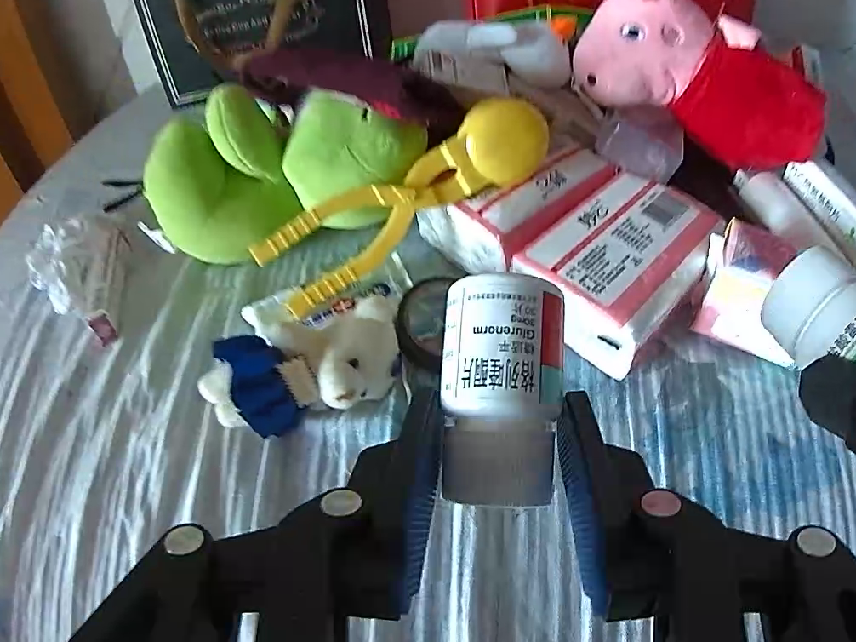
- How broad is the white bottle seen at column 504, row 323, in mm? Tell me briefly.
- Best guess: 26 millimeters.
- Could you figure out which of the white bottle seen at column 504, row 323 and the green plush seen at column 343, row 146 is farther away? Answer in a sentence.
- The green plush is more distant.
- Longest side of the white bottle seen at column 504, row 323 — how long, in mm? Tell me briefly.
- 49 millimeters.
